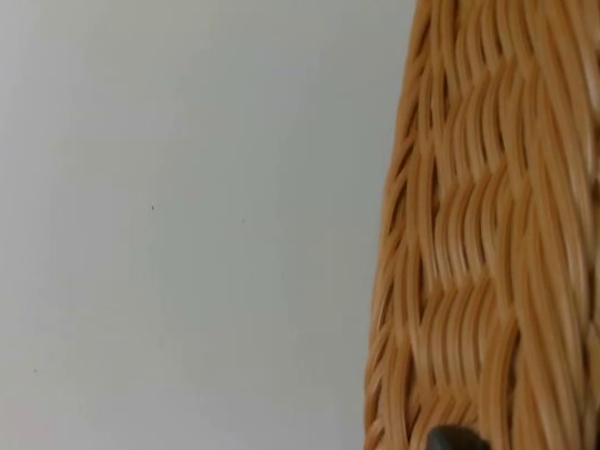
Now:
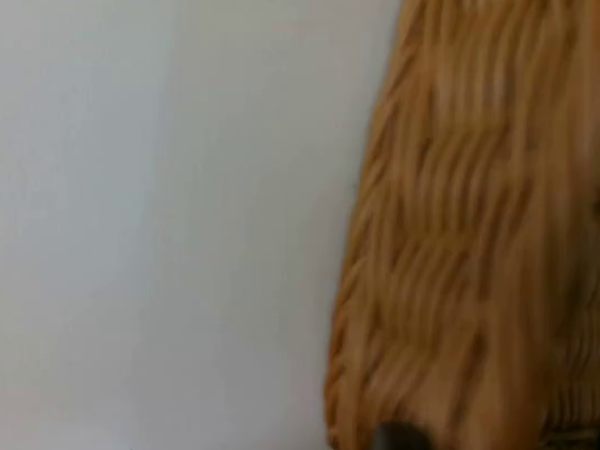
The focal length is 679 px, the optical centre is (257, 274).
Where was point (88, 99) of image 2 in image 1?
[221, 273]
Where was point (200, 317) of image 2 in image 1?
[289, 379]
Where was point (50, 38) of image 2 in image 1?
[203, 249]
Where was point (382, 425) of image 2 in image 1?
on the gripper
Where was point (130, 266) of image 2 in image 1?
[248, 352]
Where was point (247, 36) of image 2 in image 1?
[300, 231]
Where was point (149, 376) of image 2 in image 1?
[263, 411]
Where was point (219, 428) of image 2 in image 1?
[307, 444]
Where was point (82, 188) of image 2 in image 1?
[221, 315]
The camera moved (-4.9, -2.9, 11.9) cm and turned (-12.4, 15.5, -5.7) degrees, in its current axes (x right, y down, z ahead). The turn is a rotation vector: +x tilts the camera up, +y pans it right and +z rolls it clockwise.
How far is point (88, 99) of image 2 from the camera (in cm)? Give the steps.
Same point in image 1: (221, 273)
Lens distortion: small
Without the rotation = (221, 273) rotated by (12.4, -15.5, 5.7) degrees = (34, 105)
Parallax in x = 34 − 88 = -54 px
Pixels from centre = 34 − 257 = -223 px
Depth = (focal length × move right − pixels from centre × move ahead) ÷ parallax = (679 × (-4.9) − (-223) × 11.9) ÷ (-54) = (-3327.1 − (-2653.7)) ÷ (-54) = -673.4 ÷ (-54) = 12.5 cm
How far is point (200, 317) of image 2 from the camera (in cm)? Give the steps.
Same point in image 1: (289, 379)
Lens distortion: small
Without the rotation = (289, 379) rotated by (12.4, -15.5, 5.7) degrees = (99, 225)
Parallax in x = 99 − 200 = -101 px
Pixels from centre = 99 − 257 = -158 px
Depth = (focal length × move right − pixels from centre × move ahead) ÷ parallax = (679 × (-4.9) − (-158) × 11.9) ÷ (-101) = (-3327.1 − (-1880.2)) ÷ (-101) = -1446.9 ÷ (-101) = 14.3 cm
